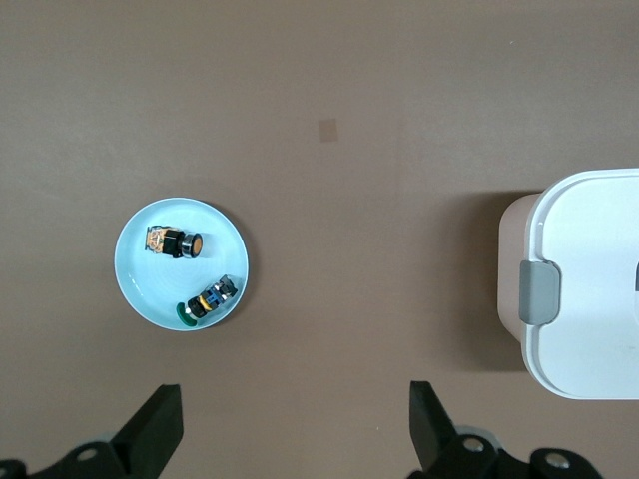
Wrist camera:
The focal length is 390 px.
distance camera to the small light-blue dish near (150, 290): 21.6 inches
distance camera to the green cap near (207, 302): 20.3 inches
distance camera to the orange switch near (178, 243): 20.1 inches
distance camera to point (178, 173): 21.0 inches
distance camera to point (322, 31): 20.0 inches
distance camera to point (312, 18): 20.0 inches
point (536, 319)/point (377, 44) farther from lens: point (377, 44)
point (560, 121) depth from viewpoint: 20.3 inches
